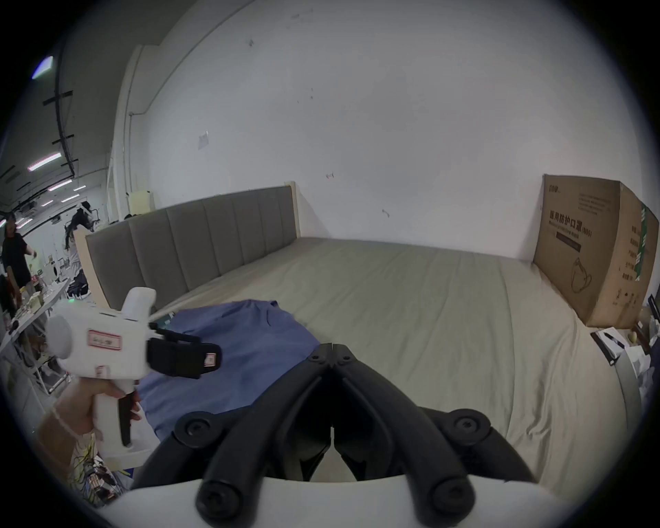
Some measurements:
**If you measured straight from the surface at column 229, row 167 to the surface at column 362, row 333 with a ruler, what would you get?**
166.3 cm.

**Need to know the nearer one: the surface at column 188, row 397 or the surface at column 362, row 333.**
The surface at column 188, row 397.

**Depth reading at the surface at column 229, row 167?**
139.8 cm.

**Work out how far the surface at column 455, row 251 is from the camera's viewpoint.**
88.0 cm.

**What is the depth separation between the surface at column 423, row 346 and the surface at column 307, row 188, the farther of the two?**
82.0 cm.

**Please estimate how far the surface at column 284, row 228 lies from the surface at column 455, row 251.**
98.4 cm.

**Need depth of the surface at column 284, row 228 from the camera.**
116.3 cm.

